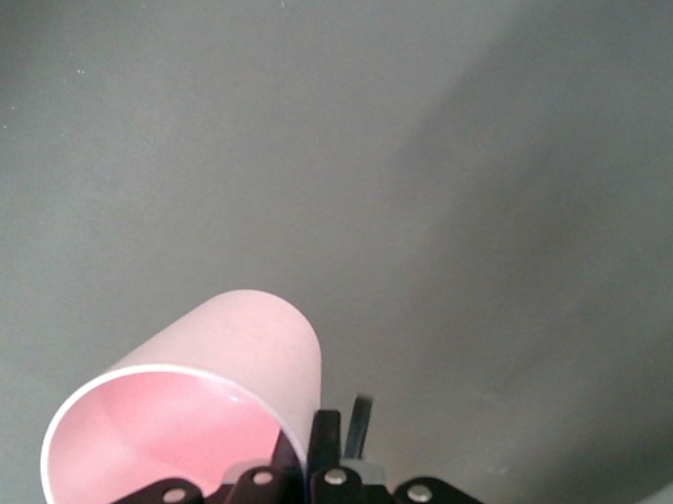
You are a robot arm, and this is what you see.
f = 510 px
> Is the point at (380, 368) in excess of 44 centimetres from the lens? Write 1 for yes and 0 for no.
1
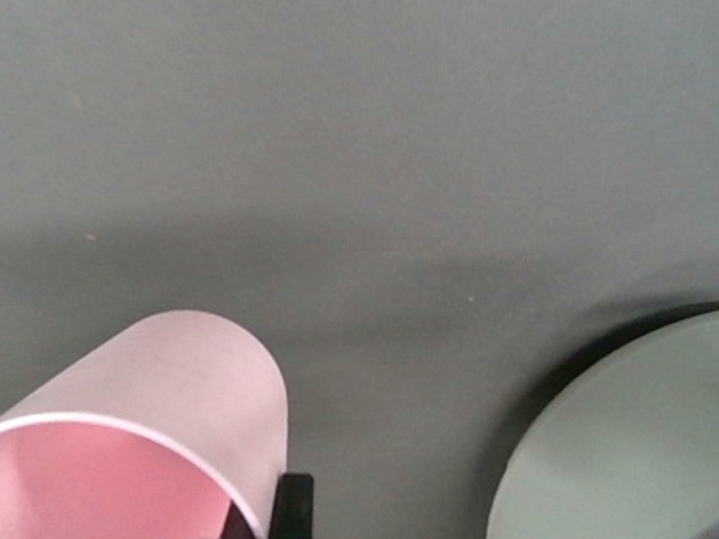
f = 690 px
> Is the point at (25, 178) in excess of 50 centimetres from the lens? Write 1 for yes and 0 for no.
0
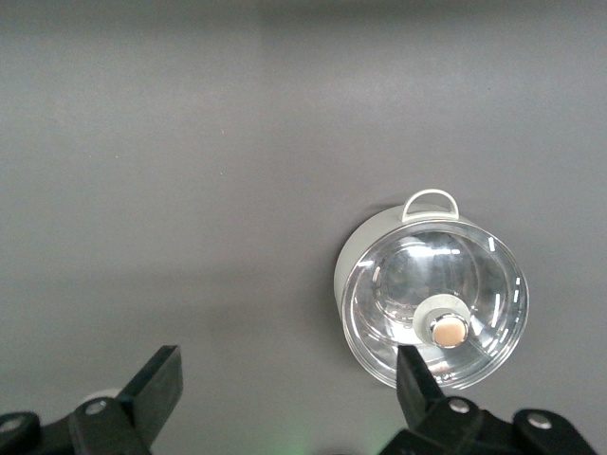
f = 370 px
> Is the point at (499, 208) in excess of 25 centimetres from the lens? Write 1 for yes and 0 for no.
1
